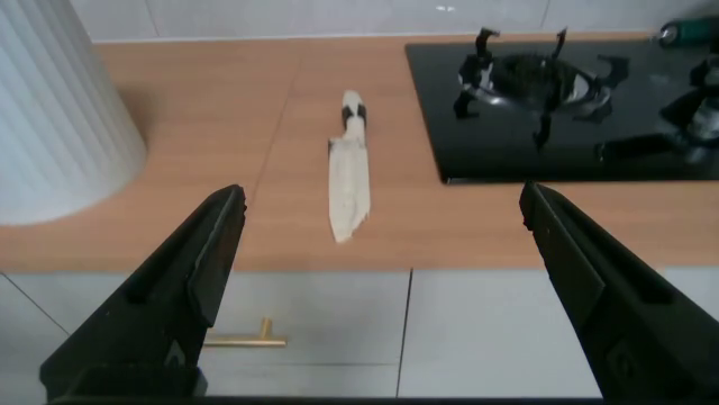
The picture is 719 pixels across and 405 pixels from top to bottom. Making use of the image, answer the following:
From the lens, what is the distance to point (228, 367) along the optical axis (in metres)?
0.477

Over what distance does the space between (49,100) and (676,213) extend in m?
0.554

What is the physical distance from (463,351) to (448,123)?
11.34 inches

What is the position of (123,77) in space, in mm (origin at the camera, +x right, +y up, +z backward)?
(-372, 198, -583)

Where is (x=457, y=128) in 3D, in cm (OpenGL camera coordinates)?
(11.8, 8.5, -42.9)

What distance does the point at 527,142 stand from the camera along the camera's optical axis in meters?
0.408

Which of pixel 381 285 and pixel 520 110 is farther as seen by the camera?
pixel 520 110

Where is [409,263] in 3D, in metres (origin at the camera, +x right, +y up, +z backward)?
(0.043, -0.051, -0.300)

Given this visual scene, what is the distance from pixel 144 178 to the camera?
38.6 centimetres

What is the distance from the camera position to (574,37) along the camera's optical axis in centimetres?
68.9

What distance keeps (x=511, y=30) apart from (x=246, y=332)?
705 millimetres

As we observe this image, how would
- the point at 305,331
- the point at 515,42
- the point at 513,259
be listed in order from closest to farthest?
the point at 513,259 < the point at 305,331 < the point at 515,42

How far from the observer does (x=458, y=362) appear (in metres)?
0.496

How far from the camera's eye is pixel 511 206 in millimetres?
338

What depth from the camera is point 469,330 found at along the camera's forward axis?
0.417 metres

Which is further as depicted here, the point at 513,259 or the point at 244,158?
the point at 244,158

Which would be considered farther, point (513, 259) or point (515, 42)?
point (515, 42)

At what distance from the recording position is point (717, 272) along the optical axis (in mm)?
289

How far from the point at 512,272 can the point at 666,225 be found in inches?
5.29

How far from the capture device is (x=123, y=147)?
0.386m

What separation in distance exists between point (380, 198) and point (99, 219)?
0.868 feet

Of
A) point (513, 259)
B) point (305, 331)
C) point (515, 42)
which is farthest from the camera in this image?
point (515, 42)

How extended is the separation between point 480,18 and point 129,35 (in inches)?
27.28
